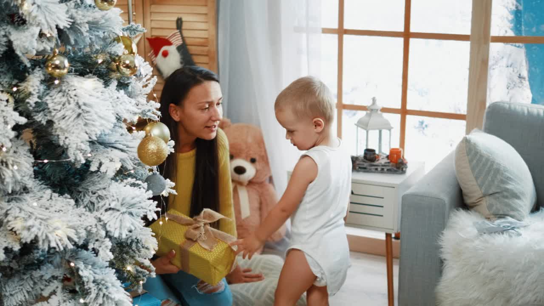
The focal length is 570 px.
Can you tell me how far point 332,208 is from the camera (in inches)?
71.1

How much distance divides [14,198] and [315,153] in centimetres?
93

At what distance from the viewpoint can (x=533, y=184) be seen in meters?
2.23

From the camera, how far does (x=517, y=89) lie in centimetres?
266

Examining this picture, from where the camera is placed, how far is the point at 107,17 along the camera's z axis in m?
1.15

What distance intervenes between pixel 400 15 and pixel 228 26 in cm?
90

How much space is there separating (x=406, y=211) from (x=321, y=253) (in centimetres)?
42

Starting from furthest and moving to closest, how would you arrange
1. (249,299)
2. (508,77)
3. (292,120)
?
(508,77) > (249,299) > (292,120)

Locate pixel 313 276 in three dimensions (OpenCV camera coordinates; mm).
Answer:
(131, 393, 1798)

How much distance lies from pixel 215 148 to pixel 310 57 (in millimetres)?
964

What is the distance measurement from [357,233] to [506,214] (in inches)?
47.2

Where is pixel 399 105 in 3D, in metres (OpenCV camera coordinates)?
(0.67, -0.25, 2.99)

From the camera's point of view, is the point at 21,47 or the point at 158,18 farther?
the point at 158,18

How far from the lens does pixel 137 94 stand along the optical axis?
1279 millimetres

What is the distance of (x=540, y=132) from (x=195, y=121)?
4.52ft

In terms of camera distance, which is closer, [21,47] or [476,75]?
[21,47]

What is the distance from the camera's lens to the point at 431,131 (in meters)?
2.93

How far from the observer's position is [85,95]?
1.08 meters

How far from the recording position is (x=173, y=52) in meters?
3.08

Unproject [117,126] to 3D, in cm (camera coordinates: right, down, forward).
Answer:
(-33, -6, 123)

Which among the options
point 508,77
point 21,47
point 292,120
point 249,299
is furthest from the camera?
point 508,77

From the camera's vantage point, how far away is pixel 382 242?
2992mm

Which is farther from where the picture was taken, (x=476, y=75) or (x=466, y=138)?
(x=476, y=75)
